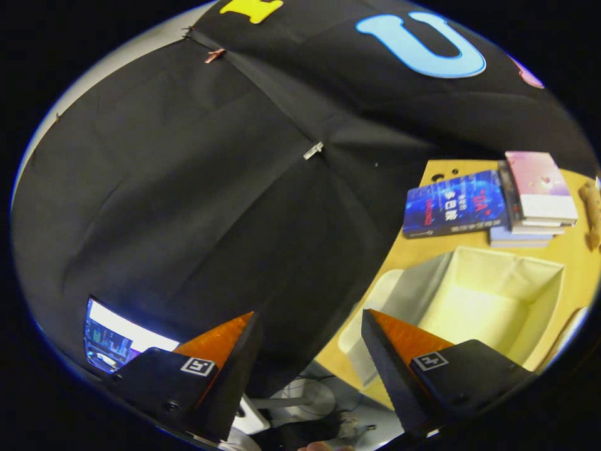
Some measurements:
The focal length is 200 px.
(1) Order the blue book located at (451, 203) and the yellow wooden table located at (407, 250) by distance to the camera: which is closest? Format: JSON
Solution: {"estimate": "blue book"}
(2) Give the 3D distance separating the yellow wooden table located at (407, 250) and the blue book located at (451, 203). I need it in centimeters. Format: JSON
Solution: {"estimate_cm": 18.4}
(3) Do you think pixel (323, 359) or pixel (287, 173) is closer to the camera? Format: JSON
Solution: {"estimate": "pixel (323, 359)"}
